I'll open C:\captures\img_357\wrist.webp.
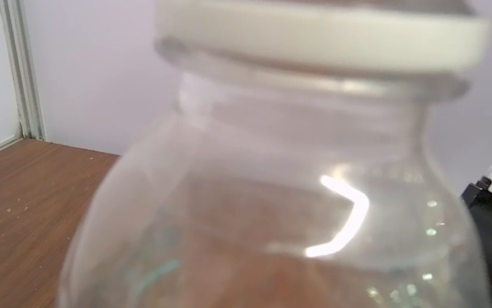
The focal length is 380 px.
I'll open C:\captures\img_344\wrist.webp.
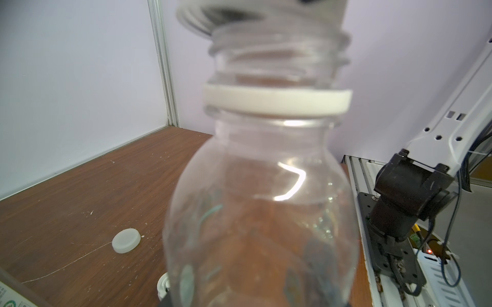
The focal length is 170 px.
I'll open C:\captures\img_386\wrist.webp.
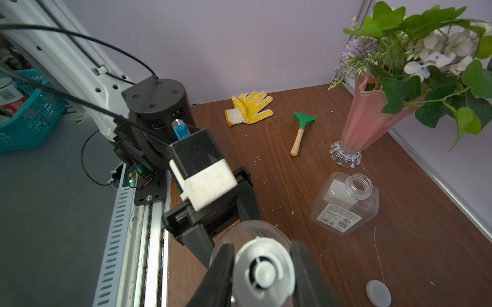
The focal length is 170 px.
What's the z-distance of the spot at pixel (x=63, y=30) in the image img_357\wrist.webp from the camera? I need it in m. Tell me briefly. Close to 0.662 metres.
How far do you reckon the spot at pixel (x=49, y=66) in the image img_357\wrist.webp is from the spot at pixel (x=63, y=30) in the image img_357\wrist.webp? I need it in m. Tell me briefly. 0.074 metres
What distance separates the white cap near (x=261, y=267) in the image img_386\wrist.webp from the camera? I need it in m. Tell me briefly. Estimated at 0.072 metres.
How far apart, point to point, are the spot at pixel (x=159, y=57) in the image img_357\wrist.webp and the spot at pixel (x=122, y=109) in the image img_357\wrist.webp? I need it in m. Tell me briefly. Around 0.123 metres.
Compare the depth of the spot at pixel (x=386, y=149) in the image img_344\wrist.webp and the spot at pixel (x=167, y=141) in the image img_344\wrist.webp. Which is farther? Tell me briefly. I think the spot at pixel (x=167, y=141) in the image img_344\wrist.webp.
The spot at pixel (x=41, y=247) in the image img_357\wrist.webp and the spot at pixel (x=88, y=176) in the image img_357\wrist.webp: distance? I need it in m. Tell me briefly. I get 0.188 metres.
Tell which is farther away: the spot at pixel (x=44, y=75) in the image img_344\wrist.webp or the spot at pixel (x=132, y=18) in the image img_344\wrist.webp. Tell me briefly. The spot at pixel (x=132, y=18) in the image img_344\wrist.webp lies farther out.
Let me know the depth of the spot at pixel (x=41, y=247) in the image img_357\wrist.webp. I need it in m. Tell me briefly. The camera is 0.459 metres from the spot at pixel (x=41, y=247) in the image img_357\wrist.webp.
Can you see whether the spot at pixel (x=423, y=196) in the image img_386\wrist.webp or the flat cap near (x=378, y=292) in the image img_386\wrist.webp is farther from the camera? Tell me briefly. I'd go with the spot at pixel (x=423, y=196) in the image img_386\wrist.webp.
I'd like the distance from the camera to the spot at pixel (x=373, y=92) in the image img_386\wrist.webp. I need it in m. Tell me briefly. 0.326 metres, roughly.
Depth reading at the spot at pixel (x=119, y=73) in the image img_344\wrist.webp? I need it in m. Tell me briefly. It's roughly 0.525 metres from the lens.
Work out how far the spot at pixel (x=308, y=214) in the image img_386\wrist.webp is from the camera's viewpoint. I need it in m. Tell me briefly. Around 0.422 metres.
